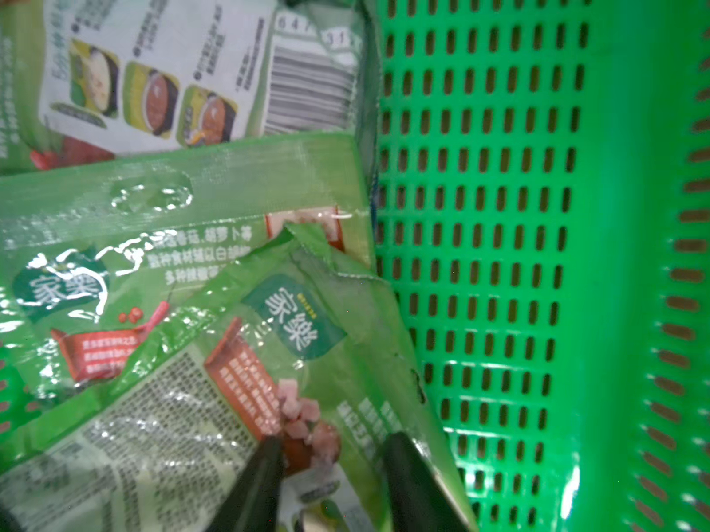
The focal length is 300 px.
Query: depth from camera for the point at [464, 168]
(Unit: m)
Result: 0.106 m
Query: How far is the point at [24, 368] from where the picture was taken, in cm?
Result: 9.4 cm
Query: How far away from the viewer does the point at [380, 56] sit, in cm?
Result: 9.3 cm
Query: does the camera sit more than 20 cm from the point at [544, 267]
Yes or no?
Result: No
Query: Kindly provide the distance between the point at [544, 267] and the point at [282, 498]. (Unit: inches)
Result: 4.2 in
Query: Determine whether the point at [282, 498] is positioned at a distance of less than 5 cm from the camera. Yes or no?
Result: No
